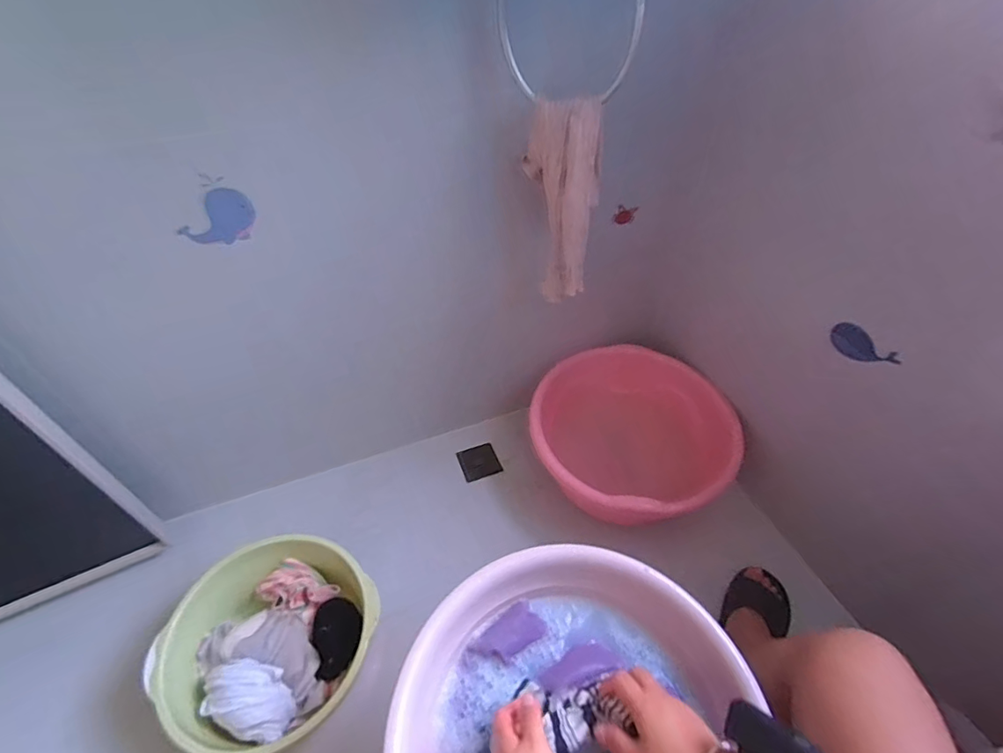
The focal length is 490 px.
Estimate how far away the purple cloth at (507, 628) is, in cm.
64.2
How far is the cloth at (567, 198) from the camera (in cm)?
86.2
